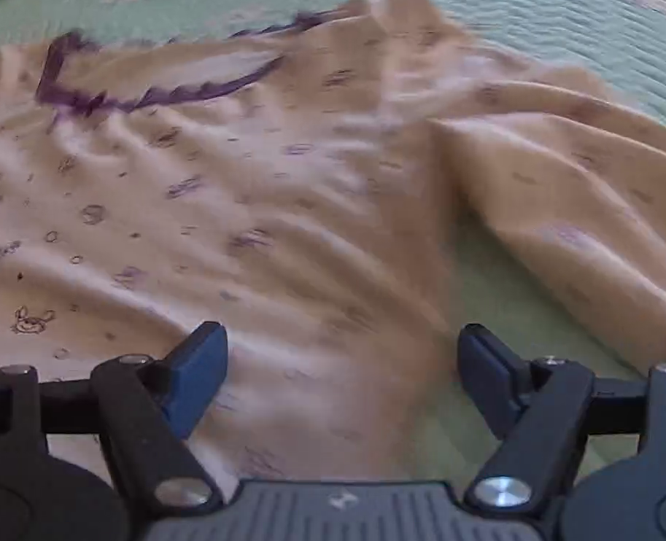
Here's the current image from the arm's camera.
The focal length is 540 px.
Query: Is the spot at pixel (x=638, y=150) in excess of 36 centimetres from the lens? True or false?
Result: false
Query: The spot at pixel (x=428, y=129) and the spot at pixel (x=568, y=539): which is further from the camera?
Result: the spot at pixel (x=428, y=129)
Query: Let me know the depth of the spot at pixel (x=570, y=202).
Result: 17.6 centimetres
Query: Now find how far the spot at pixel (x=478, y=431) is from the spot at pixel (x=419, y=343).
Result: 3.4 centimetres
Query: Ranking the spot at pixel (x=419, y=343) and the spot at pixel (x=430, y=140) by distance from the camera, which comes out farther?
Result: the spot at pixel (x=430, y=140)
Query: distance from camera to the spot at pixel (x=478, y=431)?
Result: 14.2 centimetres
